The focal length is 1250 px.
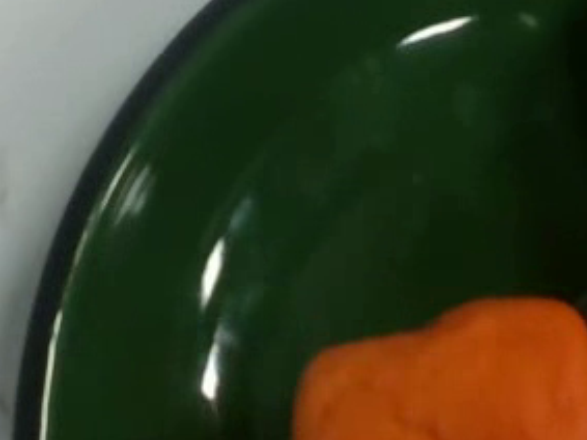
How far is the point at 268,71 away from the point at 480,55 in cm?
4.2

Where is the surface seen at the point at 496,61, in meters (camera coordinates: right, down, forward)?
(0.038, -0.030, 0.241)

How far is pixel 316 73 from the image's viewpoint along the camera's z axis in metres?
0.23

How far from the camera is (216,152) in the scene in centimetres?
22.8

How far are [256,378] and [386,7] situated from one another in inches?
2.88

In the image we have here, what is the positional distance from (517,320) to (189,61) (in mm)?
73

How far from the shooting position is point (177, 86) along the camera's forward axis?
21.9cm

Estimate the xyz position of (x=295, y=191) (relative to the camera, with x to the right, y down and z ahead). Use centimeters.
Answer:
(0.0, -0.5, 23.6)

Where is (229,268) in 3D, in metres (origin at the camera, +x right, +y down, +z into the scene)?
(-0.012, 0.009, 0.232)

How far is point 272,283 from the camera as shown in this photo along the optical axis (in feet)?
0.77

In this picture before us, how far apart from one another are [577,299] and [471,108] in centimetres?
4.1

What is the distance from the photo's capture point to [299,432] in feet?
0.65

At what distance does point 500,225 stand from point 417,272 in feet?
0.06

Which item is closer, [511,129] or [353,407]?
[353,407]

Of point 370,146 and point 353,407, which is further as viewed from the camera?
point 370,146

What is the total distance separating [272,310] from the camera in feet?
0.77

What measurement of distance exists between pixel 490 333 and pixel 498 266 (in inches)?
1.62

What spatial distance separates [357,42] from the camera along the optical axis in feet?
0.77

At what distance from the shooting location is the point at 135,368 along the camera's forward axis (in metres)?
0.22

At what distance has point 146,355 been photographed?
22.2 centimetres
